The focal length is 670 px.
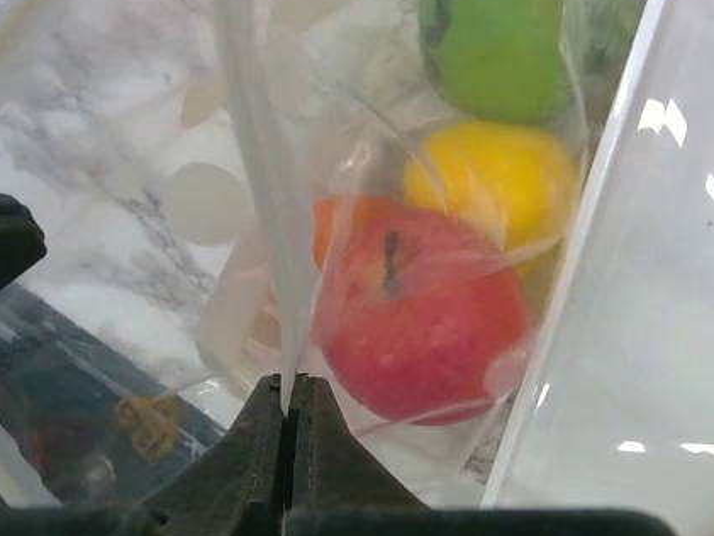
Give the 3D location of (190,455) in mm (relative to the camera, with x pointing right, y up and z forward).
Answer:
(-105, -118, 407)

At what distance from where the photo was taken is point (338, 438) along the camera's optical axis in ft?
0.335

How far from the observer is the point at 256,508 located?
2.98 inches

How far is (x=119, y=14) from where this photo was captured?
1.286 ft

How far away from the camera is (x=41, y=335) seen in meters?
0.427

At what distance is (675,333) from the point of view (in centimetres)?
30.7

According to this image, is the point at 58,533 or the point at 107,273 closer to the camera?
the point at 58,533

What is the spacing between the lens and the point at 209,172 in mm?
384

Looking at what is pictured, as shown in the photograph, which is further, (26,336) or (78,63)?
(26,336)

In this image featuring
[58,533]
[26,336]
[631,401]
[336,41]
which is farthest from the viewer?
[26,336]

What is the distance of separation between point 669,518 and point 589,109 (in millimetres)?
197

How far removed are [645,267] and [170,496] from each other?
0.277 metres

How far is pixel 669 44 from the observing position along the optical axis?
0.965ft

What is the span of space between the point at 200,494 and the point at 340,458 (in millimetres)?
21

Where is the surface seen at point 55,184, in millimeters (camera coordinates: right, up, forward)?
(-190, 53, 412)

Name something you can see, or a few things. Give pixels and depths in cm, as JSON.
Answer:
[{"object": "green fruit", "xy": [513, 16], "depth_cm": 30.0}]

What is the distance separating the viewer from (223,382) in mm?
395

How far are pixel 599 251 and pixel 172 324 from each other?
0.242 metres
